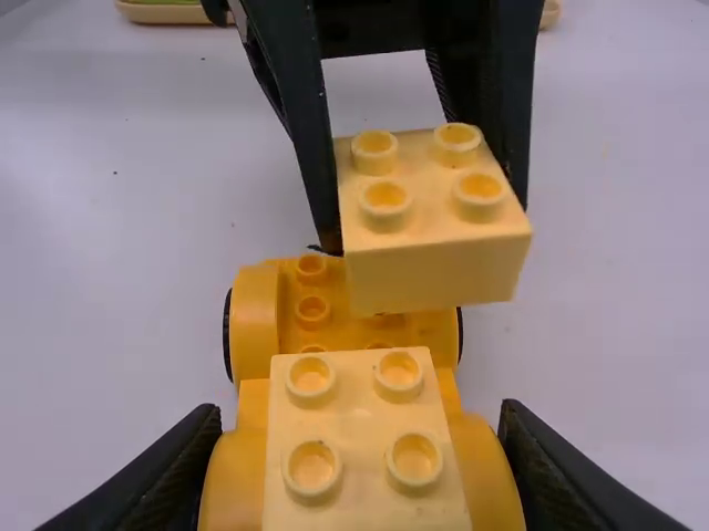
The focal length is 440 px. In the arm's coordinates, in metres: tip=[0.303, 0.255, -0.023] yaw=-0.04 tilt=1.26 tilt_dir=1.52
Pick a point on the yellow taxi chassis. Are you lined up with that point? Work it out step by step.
Yellow taxi chassis: at (256, 321)
Spot straight below the gripper: (358, 429)
Gap right in the picture ≈ -0.025 m
Gap up in the picture ≈ 0.020 m
Picture right, in the arm's axes = (cos(yaw), sin(yaw)) = (cos(-0.04), sin(-0.04)) = (0.999, -0.040)
Picture up, in the arm's axes = (-sin(yaw), cos(yaw)) = (0.040, 0.999)
Move = gap right × picture right + gap up × picture up = -0.025 × (0.999, -0.040) + 0.020 × (0.040, 0.999) = (-0.024, 0.021) m
New position = tip + move = (0.303, 0.255) + (-0.024, 0.021) = (0.279, 0.276) m
Distance to move = √((-0.024)² + 0.021²) = 0.032 m
Lined up (within 0.02 m)? 0.032 ≥ 0.02, so no
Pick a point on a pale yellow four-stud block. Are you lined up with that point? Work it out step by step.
Pale yellow four-stud block: at (358, 441)
Spot straight below the gripper: (358, 429)
Gap right in the picture ≈ -0.002 m
Gap up in the picture ≈ -0.012 m
Picture right, in the arm's axes = (cos(yaw), sin(yaw)) = (cos(-0.04), sin(-0.04)) = (0.999, -0.040)
Picture up, in the arm's axes = (-sin(yaw), cos(yaw)) = (0.040, 0.999)
Move = gap right × picture right + gap up × picture up = -0.002 × (0.999, -0.040) + (-0.012) × (0.040, 0.999) = (-0.002, -0.012) m
New position = tip + move = (0.303, 0.255) + (-0.002, -0.012) = (0.301, 0.243) m
Distance to move = √((-0.002)² + (-0.012)²) = 0.012 m
Lined up (within 0.02 m)? 0.012 < 0.02, so yes
